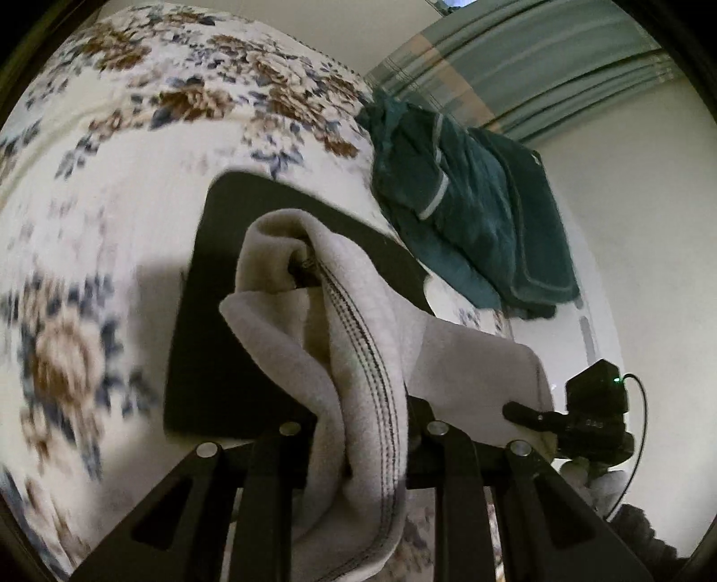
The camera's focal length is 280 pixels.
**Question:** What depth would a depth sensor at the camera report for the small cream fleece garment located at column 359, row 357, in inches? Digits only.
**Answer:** 2.9

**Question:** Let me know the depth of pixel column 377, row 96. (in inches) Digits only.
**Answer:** 26.6

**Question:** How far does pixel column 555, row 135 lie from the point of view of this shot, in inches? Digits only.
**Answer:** 34.8

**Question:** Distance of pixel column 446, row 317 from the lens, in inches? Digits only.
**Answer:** 21.6

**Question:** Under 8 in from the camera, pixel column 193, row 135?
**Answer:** Nope.

